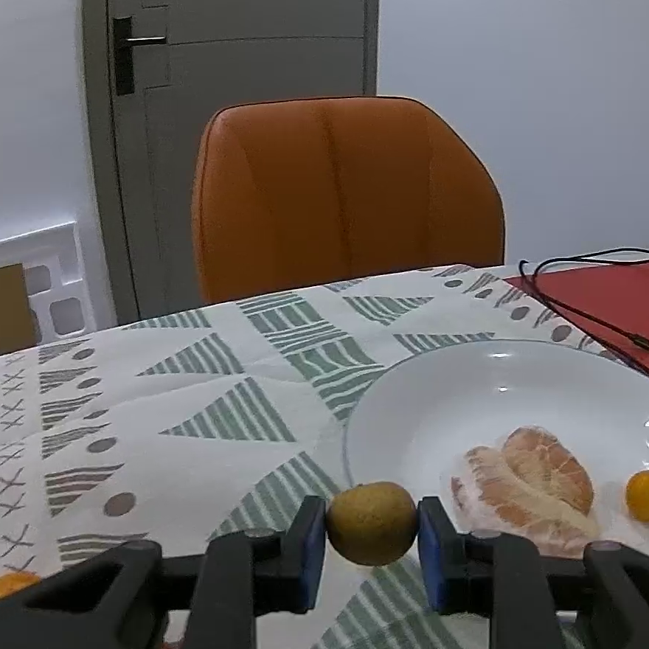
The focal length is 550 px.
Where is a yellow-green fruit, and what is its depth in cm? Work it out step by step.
Location: (370, 518)
Endpoints: (372, 483), (372, 566)
Size in the image = 566 - 483 = 83 px
Actual size ≈ 2.1 cm
Distance = focal length × actual size / size in the image = 550 × 2.1 / 83 = 13.9 cm
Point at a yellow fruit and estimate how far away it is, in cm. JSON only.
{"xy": [648, 494], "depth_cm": 24.9}
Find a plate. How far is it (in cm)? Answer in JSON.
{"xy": [448, 401], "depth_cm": 32.2}
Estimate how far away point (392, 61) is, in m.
1.464
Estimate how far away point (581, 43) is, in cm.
86.4
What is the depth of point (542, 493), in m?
0.256
